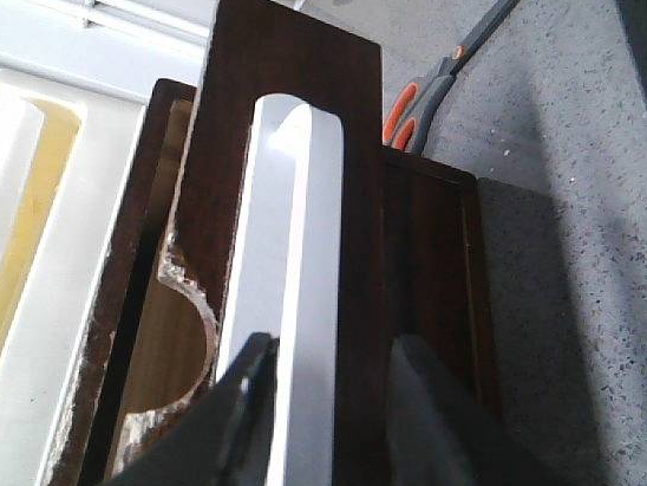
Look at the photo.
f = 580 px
The scissors @ (409,121) sits 390 mm from the gripper's fingertips.
